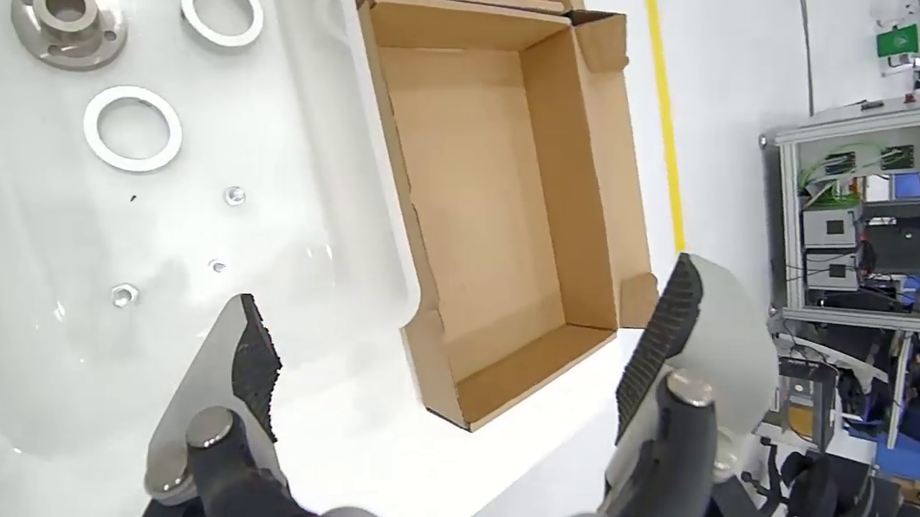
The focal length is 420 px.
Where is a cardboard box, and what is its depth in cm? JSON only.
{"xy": [504, 110], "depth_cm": 42.5}
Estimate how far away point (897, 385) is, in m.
2.419
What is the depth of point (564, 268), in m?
0.472
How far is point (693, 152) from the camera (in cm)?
210.3
